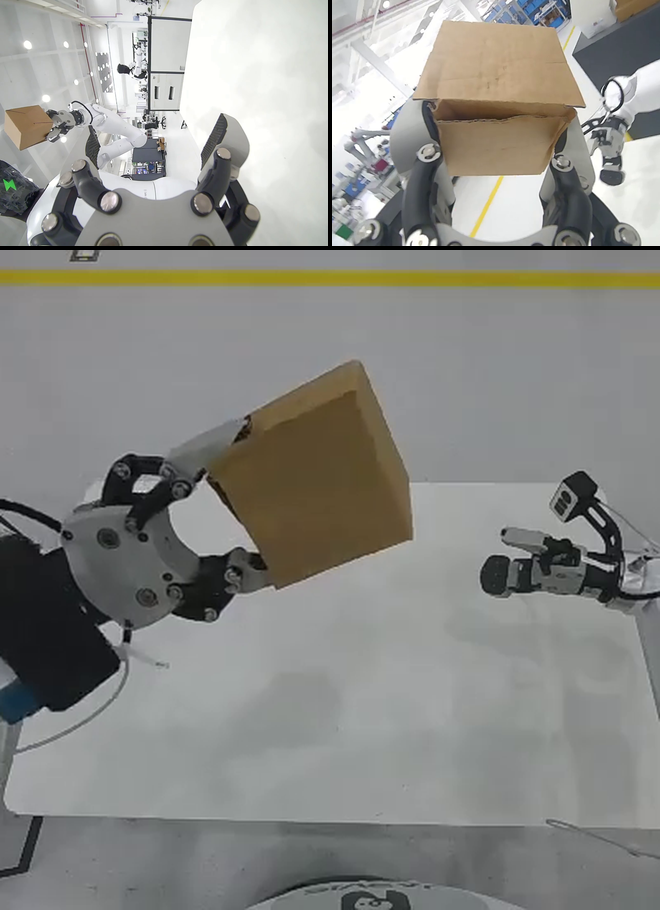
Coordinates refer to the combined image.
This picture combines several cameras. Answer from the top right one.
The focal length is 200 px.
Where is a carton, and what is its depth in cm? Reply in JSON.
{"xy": [494, 91], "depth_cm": 9.5}
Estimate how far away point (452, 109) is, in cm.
9.7
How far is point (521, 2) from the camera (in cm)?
659.7
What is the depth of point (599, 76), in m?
1.209
